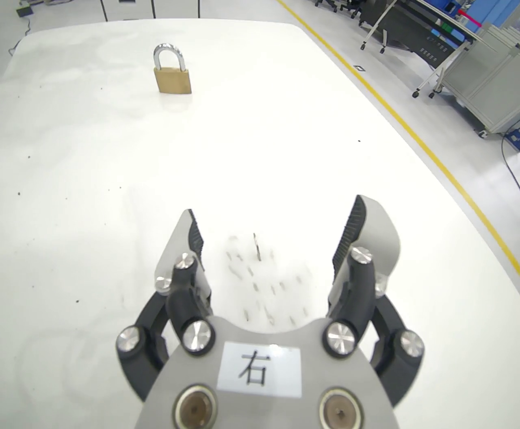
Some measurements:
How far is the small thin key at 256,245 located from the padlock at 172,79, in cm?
25.9
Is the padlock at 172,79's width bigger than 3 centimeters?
yes
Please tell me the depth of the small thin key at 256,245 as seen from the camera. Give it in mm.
190
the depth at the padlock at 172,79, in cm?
26.5
